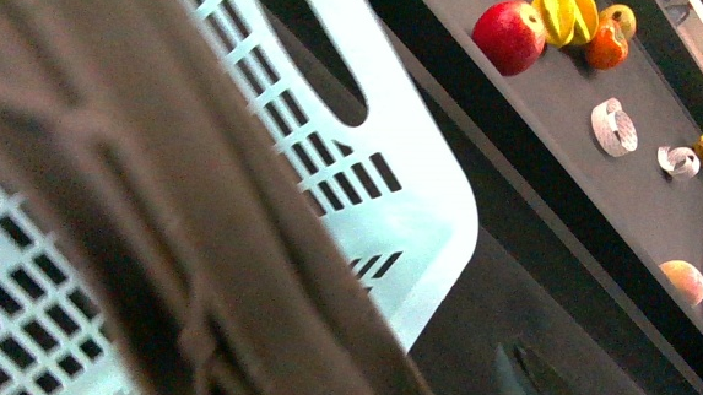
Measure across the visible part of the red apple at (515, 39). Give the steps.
Real size ≈ 9.3 cm
Edge pixels: (489, 7), (534, 61)
Size in the image = √((534 − 489)² + (61 − 7)²) = 70 px
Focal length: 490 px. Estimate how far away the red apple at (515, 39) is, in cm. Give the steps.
Depth = focal length × real size / size in the image = 490 × 9.3 / 70 = 65.1 cm
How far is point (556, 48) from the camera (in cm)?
85.5
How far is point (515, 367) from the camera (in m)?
0.088
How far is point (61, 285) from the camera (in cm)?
28.5
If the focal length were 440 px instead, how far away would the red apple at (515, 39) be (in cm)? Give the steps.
Depth = focal length × real size / size in the image = 440 × 9.3 / 70 = 58.5 cm
